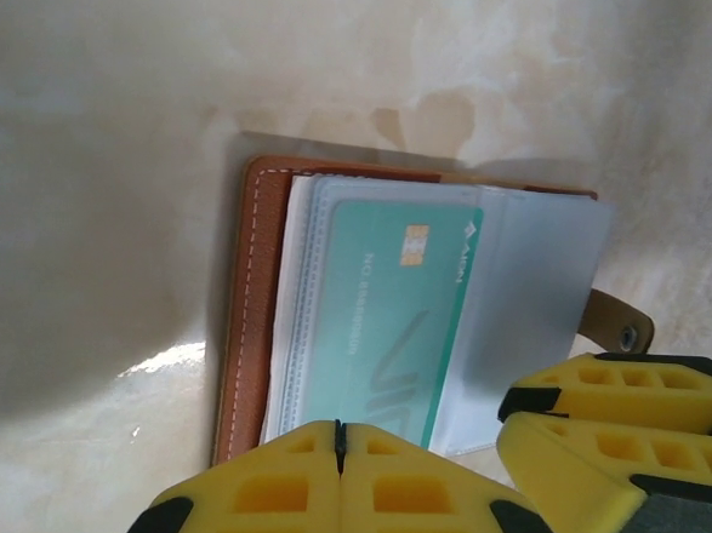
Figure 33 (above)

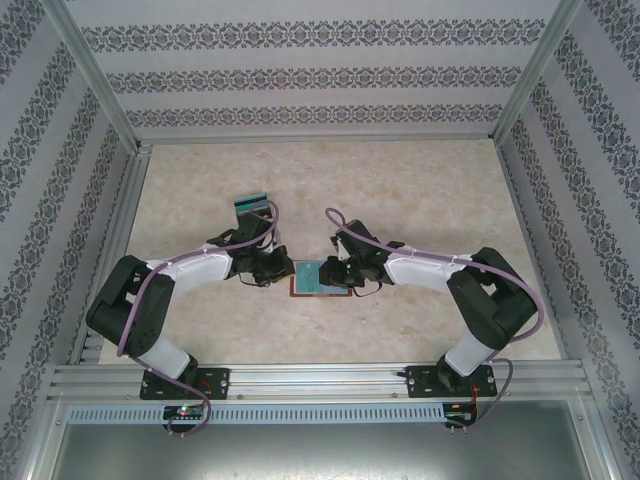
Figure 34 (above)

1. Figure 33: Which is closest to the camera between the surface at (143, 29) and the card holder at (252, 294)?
surface at (143, 29)
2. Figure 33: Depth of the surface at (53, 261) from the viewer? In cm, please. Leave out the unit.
8.2
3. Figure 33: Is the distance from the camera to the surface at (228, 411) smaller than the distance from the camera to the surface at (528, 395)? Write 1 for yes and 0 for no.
1
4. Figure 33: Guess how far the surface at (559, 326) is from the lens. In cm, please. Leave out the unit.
19.0
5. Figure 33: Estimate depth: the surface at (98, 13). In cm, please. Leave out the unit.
7.5
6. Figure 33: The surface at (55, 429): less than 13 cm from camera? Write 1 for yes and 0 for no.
1
